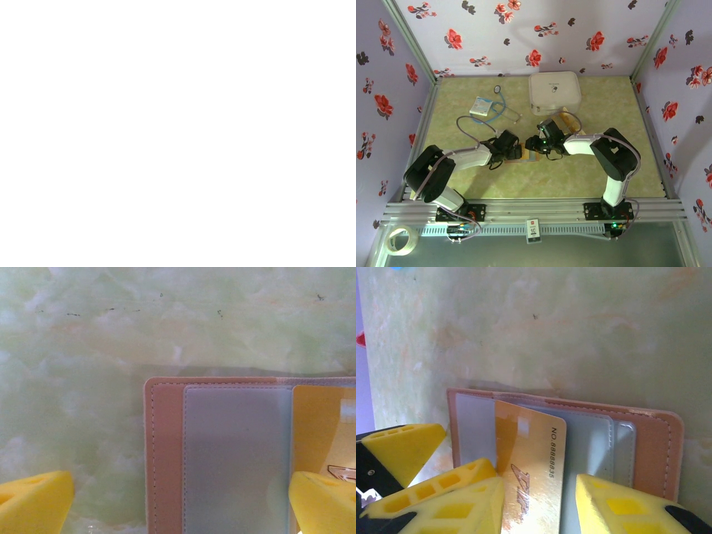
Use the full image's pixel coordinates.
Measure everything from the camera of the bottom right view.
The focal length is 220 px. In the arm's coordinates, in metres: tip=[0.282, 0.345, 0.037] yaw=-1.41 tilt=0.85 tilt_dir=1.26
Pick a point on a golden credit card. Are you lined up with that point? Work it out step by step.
Golden credit card: pixel (534, 456)
Spot straight below the gripper: (564, 473)
Gap right in the picture: about -0.020 m
Gap up in the picture: about 0.004 m
Picture right, in the arm's axes = (cos(yaw), sin(yaw)) = (cos(-1.41), sin(-1.41)) = (0.160, -0.987)
Picture up, in the arm's axes = (-sin(yaw), cos(yaw)) = (0.987, 0.160)
Move = gap right * picture right + gap up * picture up = -0.020 * (0.160, -0.987) + 0.004 * (0.987, 0.160) = (0.001, 0.020) m
Target = tip + move = (0.282, 0.345) + (0.001, 0.020) = (0.283, 0.365) m
Distance to move = sqrt(0.001^2 + 0.020^2) = 0.02002 m
Lined up (within 0.02 m)? 0.02002 >= 0.02, so no
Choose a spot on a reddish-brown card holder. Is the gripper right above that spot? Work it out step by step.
Reddish-brown card holder: pixel (656, 445)
Spot straight below the gripper: (564, 473)
Gap right in the picture: about 0.039 m
Gap up in the picture: about 0.020 m
Picture right, in the arm's axes = (cos(yaw), sin(yaw)) = (cos(-1.41), sin(-1.41)) = (0.160, -0.987)
Picture up, in the arm's axes = (-sin(yaw), cos(yaw)) = (0.987, 0.160)
Move = gap right * picture right + gap up * picture up = 0.039 * (0.160, -0.987) + 0.020 * (0.987, 0.160) = (0.026, -0.035) m
Target = tip + move = (0.282, 0.345) + (0.026, -0.035) = (0.308, 0.310) m
Distance to move = sqrt(0.026^2 + (-0.035)^2) = 0.044 m
Lined up (within 0.02 m)? 0.044 >= 0.02, so no
